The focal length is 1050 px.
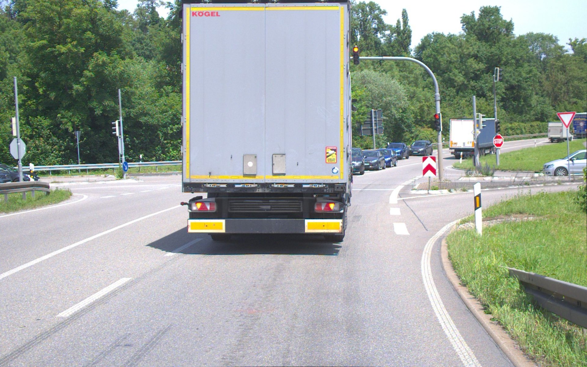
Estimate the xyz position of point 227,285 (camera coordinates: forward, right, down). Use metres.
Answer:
(12.66, -0.77, 1.27)

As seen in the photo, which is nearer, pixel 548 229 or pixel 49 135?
pixel 548 229

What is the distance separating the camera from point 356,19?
51.0 feet

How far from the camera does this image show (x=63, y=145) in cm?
7496

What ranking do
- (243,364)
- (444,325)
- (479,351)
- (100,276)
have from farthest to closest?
(100,276), (444,325), (479,351), (243,364)

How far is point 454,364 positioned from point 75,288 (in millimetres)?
5958

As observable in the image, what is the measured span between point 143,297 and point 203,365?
3.92 metres

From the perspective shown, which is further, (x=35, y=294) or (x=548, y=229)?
(x=548, y=229)

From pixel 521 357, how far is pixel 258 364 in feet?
6.52

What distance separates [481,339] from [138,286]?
506cm

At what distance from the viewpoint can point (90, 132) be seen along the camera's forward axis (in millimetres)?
75094

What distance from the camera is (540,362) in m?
7.54

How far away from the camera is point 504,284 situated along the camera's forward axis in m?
11.4

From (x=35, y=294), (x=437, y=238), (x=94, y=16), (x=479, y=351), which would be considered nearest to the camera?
(x=479, y=351)

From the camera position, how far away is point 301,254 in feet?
54.1

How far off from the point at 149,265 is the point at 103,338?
6040 millimetres

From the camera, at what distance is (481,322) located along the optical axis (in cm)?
970

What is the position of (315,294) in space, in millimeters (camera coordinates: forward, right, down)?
(11629, 262, 1268)

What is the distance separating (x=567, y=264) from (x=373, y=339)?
5.52m

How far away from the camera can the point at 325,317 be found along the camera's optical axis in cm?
1014

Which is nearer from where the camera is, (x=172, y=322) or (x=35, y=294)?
(x=172, y=322)

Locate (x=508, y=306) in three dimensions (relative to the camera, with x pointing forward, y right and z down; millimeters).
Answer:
(9861, 2039, 1185)

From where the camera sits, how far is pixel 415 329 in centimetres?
936
